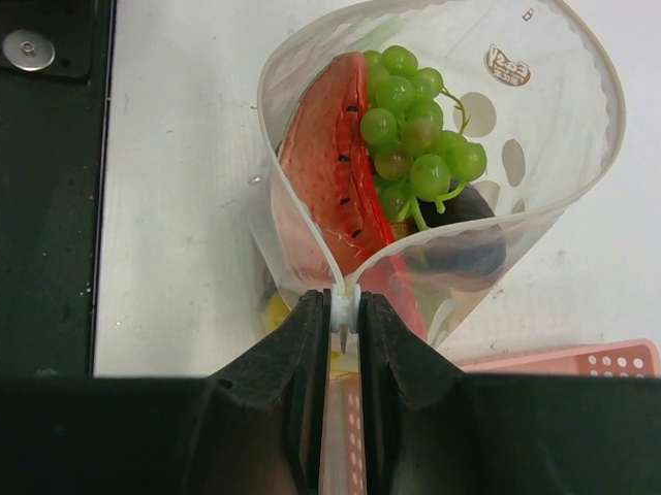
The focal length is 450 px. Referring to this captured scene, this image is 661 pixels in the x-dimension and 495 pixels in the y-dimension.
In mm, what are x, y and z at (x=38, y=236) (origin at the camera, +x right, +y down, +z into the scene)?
(-197, -7, 311)

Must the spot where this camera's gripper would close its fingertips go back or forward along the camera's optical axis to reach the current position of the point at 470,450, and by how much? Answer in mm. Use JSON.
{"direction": "back", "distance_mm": 117}

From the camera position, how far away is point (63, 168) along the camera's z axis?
1.058ft

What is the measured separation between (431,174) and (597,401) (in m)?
0.179

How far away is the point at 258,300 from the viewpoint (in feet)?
1.169

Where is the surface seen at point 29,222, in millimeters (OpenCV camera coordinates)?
(-203, -17, 310)

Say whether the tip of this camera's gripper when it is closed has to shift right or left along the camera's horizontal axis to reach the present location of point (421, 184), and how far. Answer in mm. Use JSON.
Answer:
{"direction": "right", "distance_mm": 38}

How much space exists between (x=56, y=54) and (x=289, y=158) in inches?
9.26

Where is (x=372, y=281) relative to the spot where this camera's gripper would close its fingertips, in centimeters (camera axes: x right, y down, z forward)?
(1.0, -0.7, 0.3)

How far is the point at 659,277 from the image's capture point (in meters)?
0.525

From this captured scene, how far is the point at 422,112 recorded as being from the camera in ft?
0.691

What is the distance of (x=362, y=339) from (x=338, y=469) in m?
0.243

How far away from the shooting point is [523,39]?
20.2 centimetres

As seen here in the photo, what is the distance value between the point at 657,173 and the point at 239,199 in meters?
0.531

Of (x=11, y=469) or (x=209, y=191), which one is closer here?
(x=11, y=469)

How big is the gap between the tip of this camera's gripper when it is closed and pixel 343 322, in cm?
1.7

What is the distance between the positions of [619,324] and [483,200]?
15.17 inches

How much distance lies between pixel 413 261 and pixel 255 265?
0.720 ft

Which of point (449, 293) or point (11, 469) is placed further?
point (449, 293)

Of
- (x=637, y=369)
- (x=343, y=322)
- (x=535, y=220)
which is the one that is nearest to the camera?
(x=343, y=322)

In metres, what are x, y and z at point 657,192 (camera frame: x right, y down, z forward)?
(0.417, -0.071, 0.545)

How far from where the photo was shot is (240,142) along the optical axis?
14.57 inches

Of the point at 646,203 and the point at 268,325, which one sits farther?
the point at 646,203

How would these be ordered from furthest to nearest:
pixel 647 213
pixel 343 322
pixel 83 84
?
pixel 647 213 > pixel 83 84 > pixel 343 322

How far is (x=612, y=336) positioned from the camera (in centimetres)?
48.4

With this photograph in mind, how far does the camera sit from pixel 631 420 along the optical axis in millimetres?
30

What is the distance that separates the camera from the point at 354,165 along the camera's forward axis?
208 millimetres
